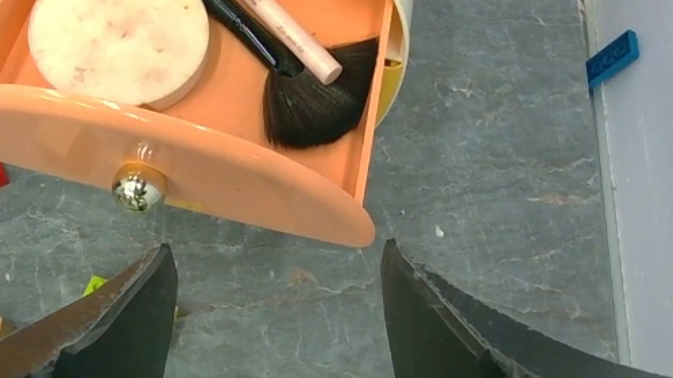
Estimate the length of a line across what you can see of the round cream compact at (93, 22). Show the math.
Real size ≈ 8.8 cm
Opposite edges: (32, 8), (207, 49)
Size in pixels = √((207 − 32)² + (49 − 8)²) = 180 px
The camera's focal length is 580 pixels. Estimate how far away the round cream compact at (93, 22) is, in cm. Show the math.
Distance = focal length × real size / size in pixels = 580 × 8.8 / 180 = 28.4 cm
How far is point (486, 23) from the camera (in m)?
0.587
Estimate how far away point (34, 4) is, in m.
0.288
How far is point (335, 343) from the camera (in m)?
0.428
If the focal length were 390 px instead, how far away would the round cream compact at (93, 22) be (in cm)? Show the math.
Distance = focal length × real size / size in pixels = 390 × 8.8 / 180 = 19.1 cm
